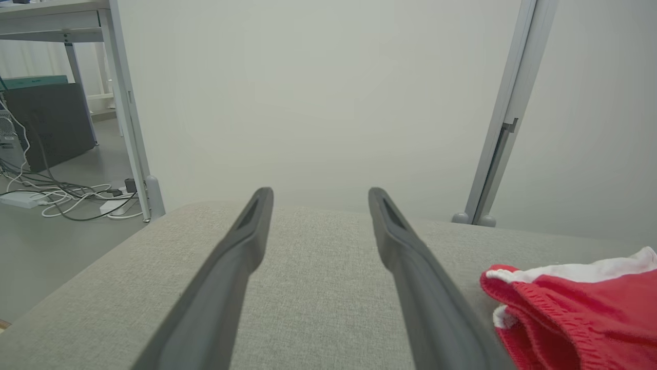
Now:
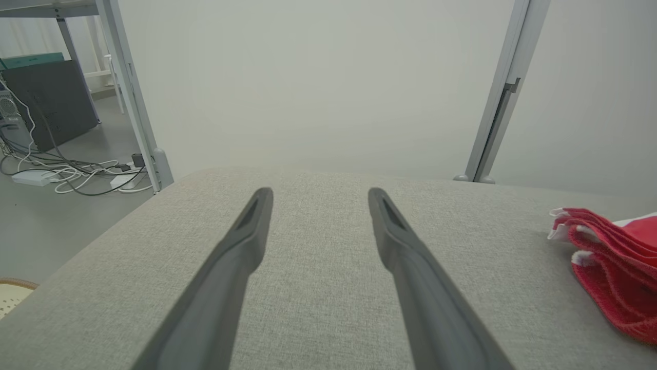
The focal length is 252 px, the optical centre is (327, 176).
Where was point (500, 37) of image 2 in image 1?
[497, 79]
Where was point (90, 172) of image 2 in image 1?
[80, 196]
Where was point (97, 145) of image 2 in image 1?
[92, 167]
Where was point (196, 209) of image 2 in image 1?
[179, 252]
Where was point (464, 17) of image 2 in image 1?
[461, 59]
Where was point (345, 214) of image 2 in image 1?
[340, 263]
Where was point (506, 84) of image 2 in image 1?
[504, 124]
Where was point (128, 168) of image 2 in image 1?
[120, 193]
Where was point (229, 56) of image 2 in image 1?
[229, 89]
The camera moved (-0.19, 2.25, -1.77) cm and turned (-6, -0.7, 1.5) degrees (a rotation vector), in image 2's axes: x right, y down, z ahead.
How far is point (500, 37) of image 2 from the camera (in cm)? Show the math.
Same point in image 1: (497, 79)
Lens distortion: small
With the camera's turn undone = (497, 79) rotated by (6, 0.7, -1.5) degrees = (507, 41)
Shift in x = 507 - 500 = 7 px, too small to triangulate
Depth ≈ 55.2 cm
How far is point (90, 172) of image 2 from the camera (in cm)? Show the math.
Same point in image 1: (80, 196)
Lens distortion: too large to triangulate
Depth ≈ 128.1 cm
